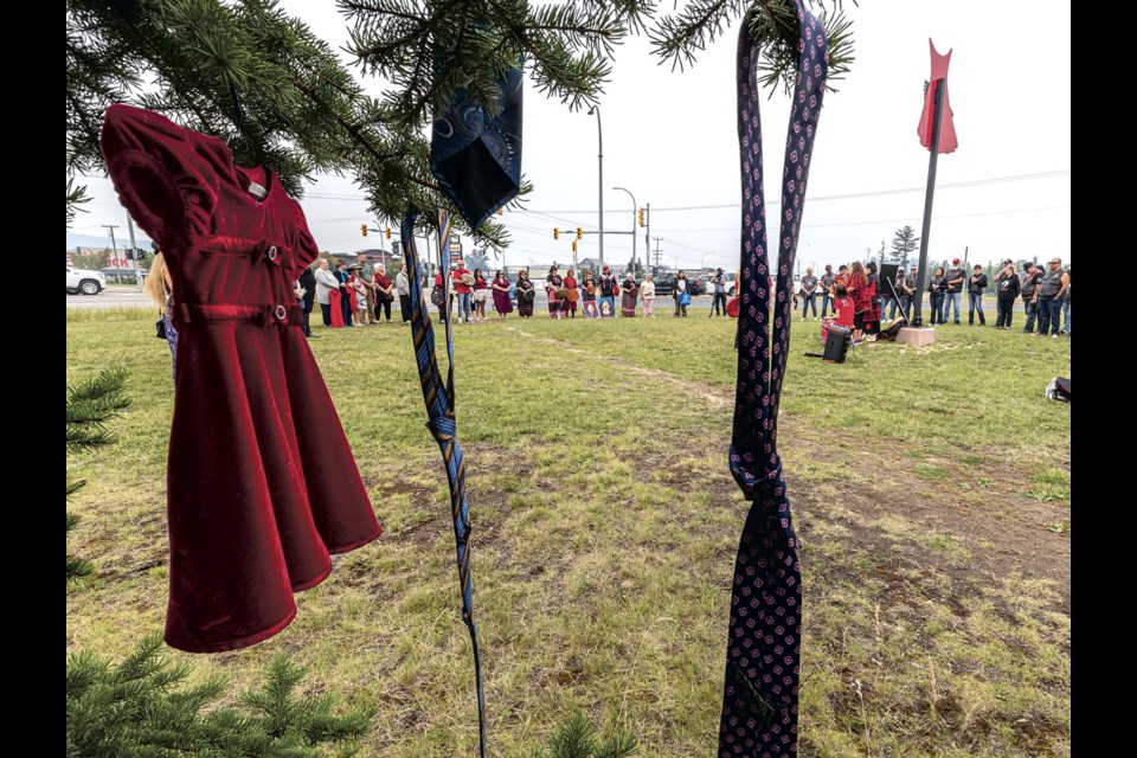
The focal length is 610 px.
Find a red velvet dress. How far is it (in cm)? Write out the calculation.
Location: (239, 390)
Edges: (197, 134), (277, 631)
Size in the image = sqrt((277 - 197)**2 + (631 - 134)**2) = 503 px
Real size ~ 52.0 cm
Distance from the camera = focal length * real size / size in the image = 610 * 52.0 / 503 = 63.1 cm
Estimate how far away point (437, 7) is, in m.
0.602
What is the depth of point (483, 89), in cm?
62.8
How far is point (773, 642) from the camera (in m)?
0.596
